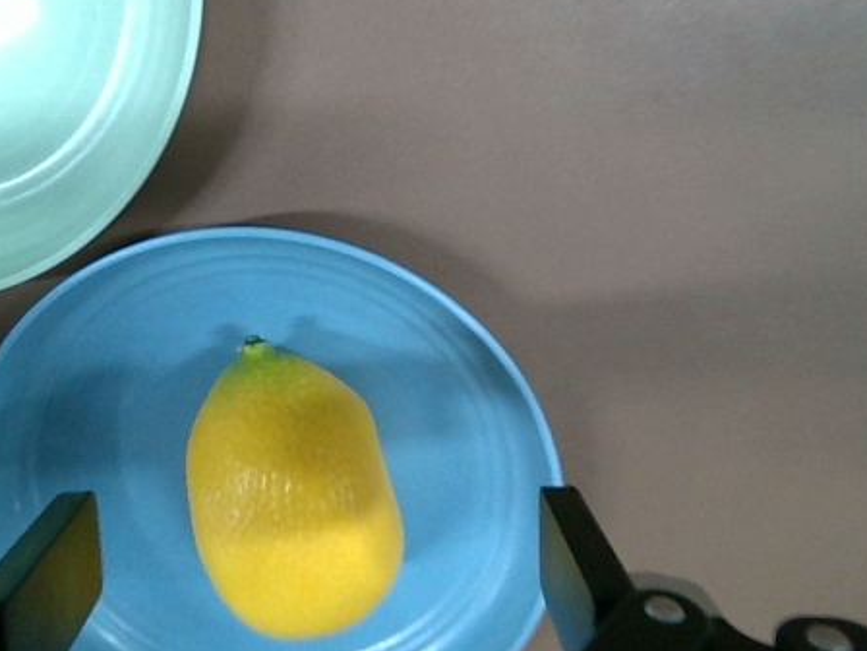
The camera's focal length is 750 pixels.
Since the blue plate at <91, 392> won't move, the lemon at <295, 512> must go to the left in the image to meet it.
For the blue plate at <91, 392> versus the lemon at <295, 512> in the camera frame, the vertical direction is up.
